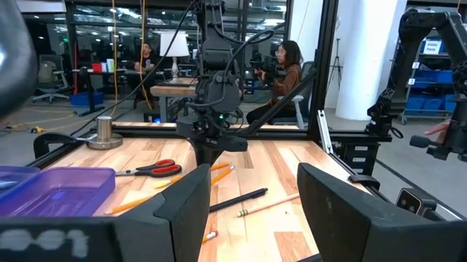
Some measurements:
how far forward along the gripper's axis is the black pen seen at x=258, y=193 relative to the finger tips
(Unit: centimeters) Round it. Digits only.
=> 30
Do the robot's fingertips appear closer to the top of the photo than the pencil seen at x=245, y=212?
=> yes
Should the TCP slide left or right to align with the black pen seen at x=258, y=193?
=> right
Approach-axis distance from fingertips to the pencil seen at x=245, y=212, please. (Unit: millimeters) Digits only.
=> 246
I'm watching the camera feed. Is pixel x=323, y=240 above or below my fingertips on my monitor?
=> below
